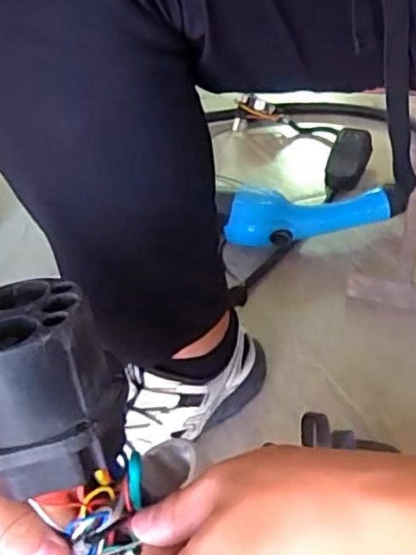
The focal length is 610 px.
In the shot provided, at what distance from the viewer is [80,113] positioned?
32.3 centimetres

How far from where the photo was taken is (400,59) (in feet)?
1.373

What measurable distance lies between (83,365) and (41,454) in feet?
0.126

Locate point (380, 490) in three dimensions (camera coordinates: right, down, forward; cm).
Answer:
(6.0, 7.3, 21.1)

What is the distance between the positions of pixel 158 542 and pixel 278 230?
0.523m

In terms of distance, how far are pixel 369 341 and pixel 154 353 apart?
11.73 inches

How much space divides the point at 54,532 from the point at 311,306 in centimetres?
46.8

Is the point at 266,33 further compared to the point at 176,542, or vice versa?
the point at 266,33

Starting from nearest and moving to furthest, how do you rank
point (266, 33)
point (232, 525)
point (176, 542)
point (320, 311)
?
point (232, 525), point (176, 542), point (266, 33), point (320, 311)

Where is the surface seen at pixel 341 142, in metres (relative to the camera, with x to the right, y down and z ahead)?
(0.202, -0.204, 0.894)

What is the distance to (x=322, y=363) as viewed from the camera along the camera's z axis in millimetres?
641

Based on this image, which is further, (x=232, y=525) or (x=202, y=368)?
(x=202, y=368)

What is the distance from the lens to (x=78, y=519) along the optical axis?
29.9cm

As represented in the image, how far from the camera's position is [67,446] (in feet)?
0.858

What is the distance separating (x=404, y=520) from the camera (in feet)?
0.653

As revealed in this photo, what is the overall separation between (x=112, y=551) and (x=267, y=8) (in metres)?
0.295

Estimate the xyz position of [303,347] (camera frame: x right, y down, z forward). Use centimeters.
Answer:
(10.4, 7.5, 66.0)

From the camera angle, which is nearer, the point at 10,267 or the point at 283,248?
the point at 10,267

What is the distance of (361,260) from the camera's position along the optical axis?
75.4 cm

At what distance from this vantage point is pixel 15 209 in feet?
2.068

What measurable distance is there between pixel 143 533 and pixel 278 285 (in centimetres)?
48.7

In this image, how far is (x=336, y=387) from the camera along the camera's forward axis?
612mm

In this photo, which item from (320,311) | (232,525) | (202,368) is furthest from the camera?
(320,311)
